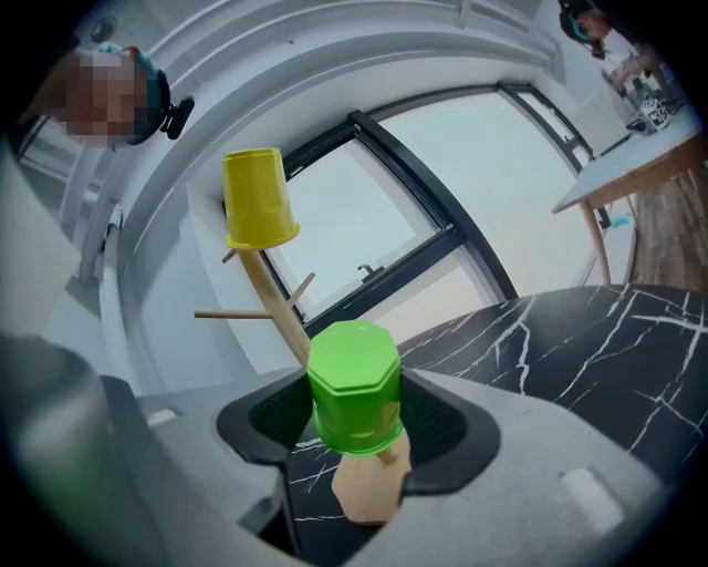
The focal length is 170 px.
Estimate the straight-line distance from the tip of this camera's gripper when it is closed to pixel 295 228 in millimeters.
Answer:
125

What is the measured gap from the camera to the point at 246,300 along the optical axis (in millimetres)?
579

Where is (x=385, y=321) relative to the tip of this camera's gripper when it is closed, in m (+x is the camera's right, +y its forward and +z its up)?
(0.143, 0.632, -0.116)

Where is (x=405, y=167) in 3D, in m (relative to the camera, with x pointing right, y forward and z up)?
(0.240, 0.692, 0.563)

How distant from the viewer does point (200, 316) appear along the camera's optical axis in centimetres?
10.5

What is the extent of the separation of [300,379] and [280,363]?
0.58 m

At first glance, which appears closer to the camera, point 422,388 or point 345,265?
point 422,388

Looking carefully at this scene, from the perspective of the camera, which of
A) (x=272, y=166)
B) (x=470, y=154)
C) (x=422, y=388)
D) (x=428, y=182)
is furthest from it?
(x=470, y=154)

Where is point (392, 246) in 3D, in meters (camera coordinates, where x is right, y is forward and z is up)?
(0.175, 0.777, 0.182)

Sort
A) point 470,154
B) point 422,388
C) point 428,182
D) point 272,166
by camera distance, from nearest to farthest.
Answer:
point 422,388
point 272,166
point 428,182
point 470,154

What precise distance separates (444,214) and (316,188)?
65.1 centimetres

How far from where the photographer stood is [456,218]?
62.9 centimetres

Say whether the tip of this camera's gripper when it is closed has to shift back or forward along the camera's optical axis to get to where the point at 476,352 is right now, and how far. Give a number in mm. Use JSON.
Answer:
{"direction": "forward", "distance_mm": 118}

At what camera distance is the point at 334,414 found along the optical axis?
0.227 feet

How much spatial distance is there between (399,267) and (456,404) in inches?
26.66

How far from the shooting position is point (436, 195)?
643mm

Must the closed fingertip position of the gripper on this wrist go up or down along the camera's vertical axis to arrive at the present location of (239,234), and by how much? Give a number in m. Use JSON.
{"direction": "up", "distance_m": 0.095}

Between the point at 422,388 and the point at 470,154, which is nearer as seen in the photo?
the point at 422,388

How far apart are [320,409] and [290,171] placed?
3.323ft

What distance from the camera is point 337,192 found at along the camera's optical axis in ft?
2.63

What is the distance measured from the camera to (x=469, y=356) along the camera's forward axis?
230 millimetres

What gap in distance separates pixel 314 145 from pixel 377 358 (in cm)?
109.0

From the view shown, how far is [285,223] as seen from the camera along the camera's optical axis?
0.14m

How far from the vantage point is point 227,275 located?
55.3 cm

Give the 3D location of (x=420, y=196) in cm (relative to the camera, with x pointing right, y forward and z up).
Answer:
(30.2, 69.0, 40.6)

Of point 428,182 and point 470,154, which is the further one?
point 470,154

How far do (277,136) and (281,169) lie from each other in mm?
907
